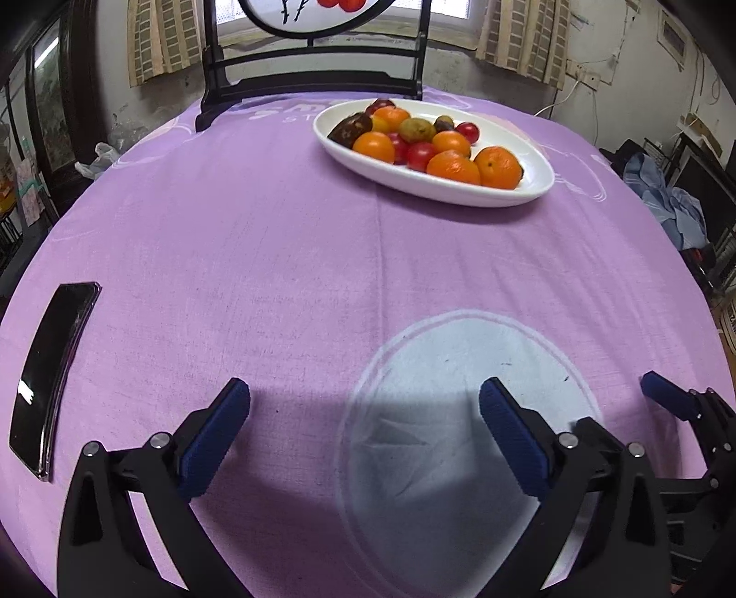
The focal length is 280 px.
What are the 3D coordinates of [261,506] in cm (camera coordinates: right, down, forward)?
(-4.3, 8.6, 9.1)

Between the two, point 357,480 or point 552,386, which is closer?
point 357,480

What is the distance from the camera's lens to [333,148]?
0.646 feet

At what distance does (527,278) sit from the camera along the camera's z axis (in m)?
0.174

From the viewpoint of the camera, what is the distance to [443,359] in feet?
0.452

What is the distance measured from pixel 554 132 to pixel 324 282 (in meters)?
0.564

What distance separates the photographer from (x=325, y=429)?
11.5 centimetres

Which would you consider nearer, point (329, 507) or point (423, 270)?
point (329, 507)

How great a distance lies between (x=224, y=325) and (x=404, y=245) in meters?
0.122

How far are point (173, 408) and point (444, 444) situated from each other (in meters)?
0.133

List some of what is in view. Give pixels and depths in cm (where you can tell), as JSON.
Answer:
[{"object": "black phone", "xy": [50, 372]}, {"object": "dark wooden chair", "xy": [312, 68]}, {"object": "white oval plate", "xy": [460, 192], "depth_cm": 17.6}]

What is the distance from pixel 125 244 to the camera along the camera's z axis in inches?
6.89

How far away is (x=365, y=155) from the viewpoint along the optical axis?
20.3 centimetres

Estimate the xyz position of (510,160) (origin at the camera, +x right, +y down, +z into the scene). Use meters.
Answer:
(0.124, -0.120, 0.193)

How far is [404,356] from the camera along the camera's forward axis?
0.452ft

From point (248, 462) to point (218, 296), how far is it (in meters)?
0.095

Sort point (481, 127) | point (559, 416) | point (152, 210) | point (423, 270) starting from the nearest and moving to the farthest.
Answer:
1. point (559, 416)
2. point (423, 270)
3. point (152, 210)
4. point (481, 127)

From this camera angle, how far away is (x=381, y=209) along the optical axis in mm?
204
